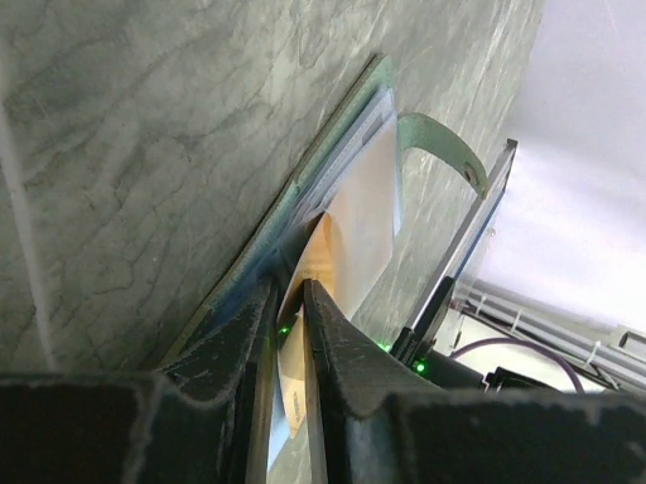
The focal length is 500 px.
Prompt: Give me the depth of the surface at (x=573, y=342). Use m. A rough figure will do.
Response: 0.73 metres

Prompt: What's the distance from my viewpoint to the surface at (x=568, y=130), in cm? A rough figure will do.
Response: 53 centimetres

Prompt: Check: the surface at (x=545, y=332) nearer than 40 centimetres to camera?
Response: no

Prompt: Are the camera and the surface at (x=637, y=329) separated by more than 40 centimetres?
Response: yes

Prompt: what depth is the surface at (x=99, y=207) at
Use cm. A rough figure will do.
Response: 9 centimetres

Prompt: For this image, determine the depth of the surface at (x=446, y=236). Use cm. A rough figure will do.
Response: 41 centimetres

